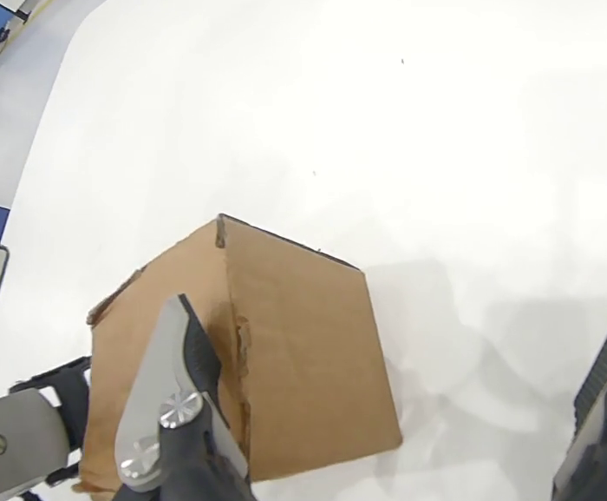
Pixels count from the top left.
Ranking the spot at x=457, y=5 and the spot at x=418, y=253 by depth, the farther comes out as the spot at x=457, y=5.
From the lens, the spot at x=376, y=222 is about 204 mm away.
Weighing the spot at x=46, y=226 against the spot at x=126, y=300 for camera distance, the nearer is the spot at x=126, y=300.
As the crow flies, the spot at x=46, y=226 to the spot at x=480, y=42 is 481 mm.
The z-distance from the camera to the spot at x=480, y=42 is 196 mm.
